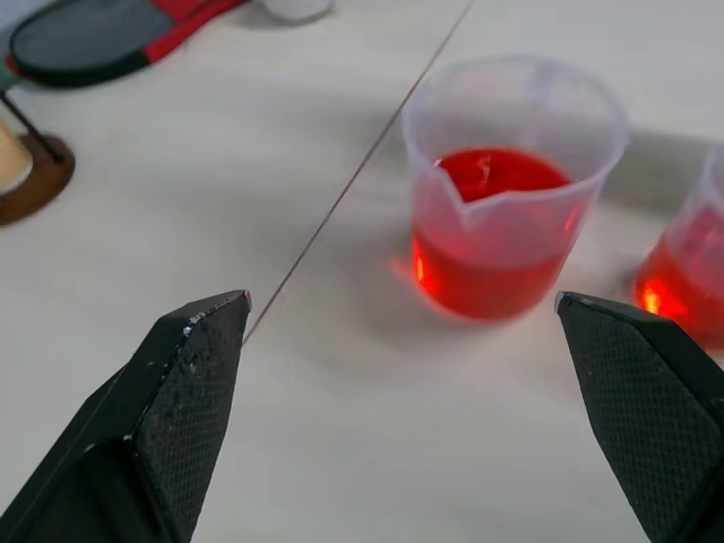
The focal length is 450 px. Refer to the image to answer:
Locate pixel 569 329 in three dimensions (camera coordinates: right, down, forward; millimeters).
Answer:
(45, 13, 97)

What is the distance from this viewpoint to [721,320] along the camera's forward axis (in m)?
0.200

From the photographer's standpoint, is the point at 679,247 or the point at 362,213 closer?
the point at 679,247

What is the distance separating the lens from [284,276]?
0.907ft

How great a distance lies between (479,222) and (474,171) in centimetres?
6.4

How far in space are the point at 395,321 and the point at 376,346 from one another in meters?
0.019

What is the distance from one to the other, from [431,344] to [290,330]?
0.080 meters

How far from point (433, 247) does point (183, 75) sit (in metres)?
0.336

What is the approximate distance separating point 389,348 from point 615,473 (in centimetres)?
16.7

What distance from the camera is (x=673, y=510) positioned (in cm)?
6.4

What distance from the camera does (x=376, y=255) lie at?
0.280m

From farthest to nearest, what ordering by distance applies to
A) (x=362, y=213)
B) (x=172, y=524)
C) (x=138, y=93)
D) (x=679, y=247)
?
(x=138, y=93)
(x=362, y=213)
(x=679, y=247)
(x=172, y=524)

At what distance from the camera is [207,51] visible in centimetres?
43.8

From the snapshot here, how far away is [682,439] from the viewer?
6.2 centimetres

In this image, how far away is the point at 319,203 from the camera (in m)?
0.308

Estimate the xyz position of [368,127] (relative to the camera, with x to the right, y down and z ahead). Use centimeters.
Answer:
(0.5, -11.4, 35.1)

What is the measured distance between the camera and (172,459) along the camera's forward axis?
63 mm

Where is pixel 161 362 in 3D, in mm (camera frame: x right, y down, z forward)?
(-29, 13, 64)

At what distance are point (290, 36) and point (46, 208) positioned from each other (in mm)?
271

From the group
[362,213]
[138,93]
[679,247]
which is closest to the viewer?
[679,247]

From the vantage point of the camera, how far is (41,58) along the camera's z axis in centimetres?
42.5

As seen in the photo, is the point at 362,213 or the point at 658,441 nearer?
the point at 658,441

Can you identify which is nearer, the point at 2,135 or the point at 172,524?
the point at 172,524
